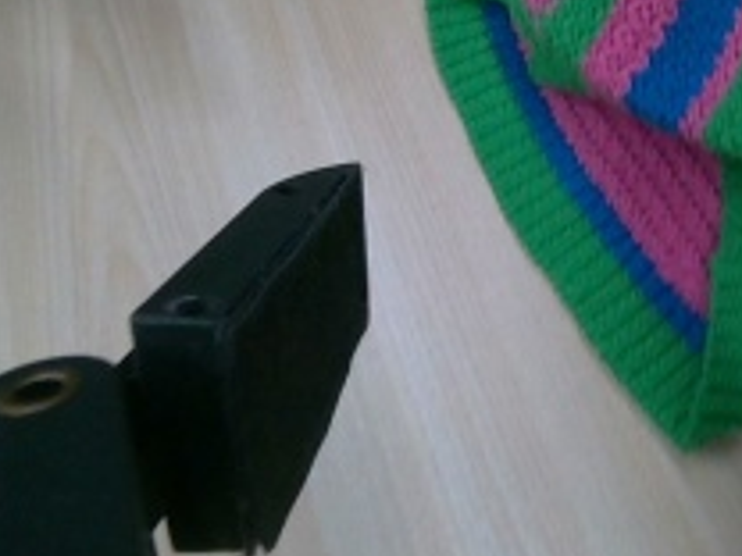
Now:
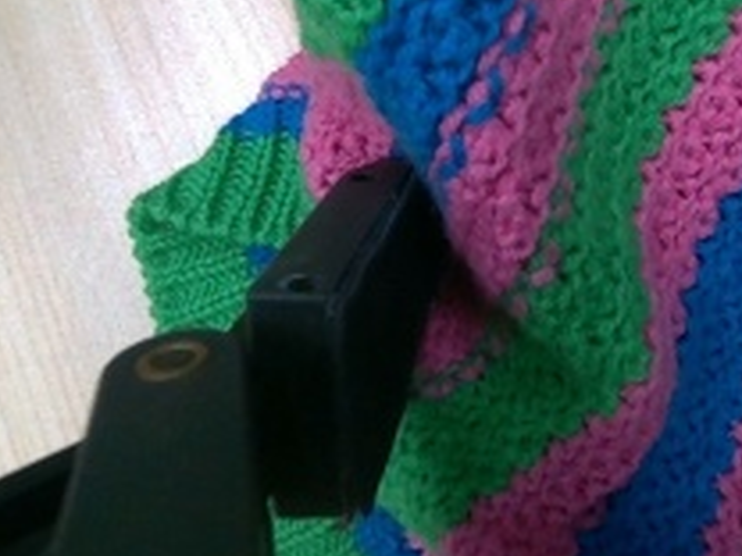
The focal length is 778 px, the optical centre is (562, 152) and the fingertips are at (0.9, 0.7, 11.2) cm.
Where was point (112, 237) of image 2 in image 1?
[408, 12]
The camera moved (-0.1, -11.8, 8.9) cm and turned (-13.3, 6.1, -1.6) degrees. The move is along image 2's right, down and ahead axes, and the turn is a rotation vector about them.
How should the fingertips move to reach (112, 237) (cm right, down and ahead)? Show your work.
Same point in image 1: (408, 12)
Lens distortion: small
Without the rotation = (408, 12) rotated by (13.3, -6.1, 1.6) degrees = (311, -200)
Shift in y = -200 - 237 = -437 px
Pixels from centre = -200 - 152 = -352 px
Depth = (focal length * move down - pixels from centre * move ahead) / shift = (778 * (-11.8) - (-352) * 8.9) / (-437) = (-9180.4 - (-3132.8)) / (-437) = -6047.6 / (-437) = 13.8 cm
Right of the camera = (x - centre x) * depth / focal length = (112 - 562) * 13.8 / 778 = -8.0 cm
Down from the camera = (y - centre y) * depth / focal length = (237 - 152) * 13.8 / 778 = 1.5 cm
Offset = (right, down, depth) - fingertips = (-8.0, 1.5, 13.8) - (0.9, 0.7, 11.2) = (-8.9, 0.8, 2.6) cm
Between the fingers? no
